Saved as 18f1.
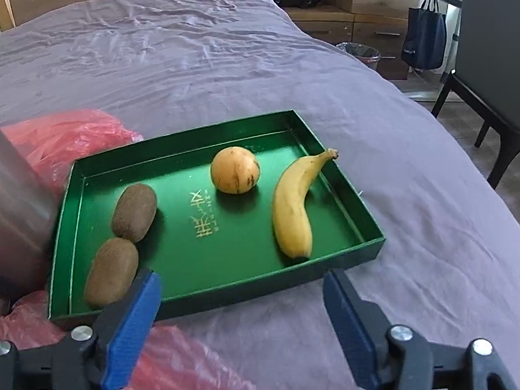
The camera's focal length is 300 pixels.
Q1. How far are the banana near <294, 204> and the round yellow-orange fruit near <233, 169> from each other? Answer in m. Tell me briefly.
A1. I get 0.073 meters.

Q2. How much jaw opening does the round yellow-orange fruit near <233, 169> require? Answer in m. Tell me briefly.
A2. Approximately 0.052 meters.

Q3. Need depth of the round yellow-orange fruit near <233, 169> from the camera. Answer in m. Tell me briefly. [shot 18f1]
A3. Around 0.301 meters.

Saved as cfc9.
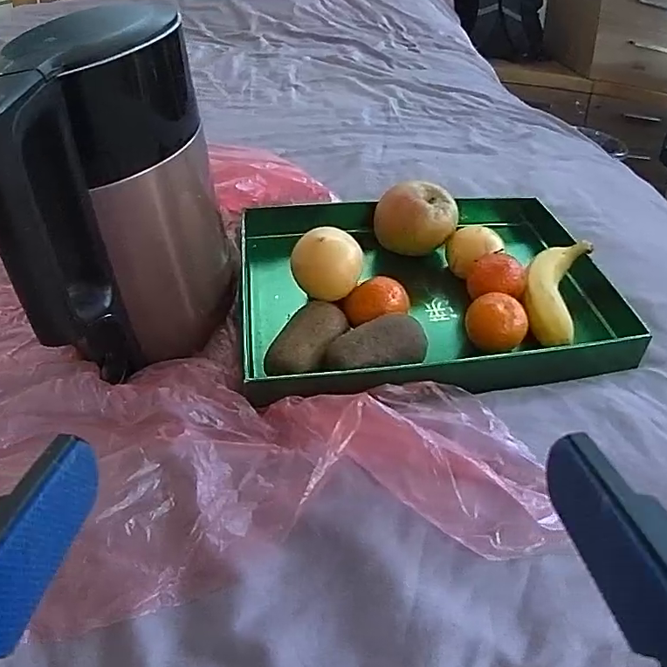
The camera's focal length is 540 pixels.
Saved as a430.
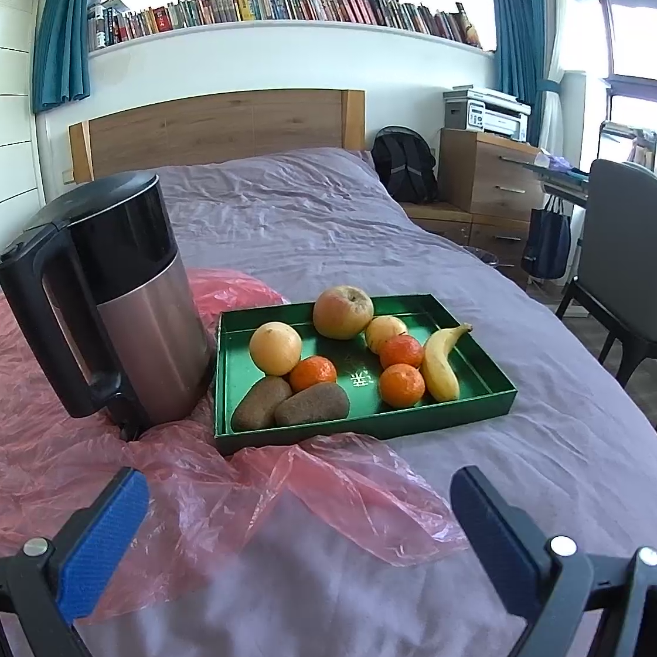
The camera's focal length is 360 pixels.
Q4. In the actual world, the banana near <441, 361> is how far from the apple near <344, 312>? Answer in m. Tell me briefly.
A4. Straight line: 0.125 meters.

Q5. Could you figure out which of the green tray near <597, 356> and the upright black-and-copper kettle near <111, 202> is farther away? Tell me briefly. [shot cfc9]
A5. I think the green tray.

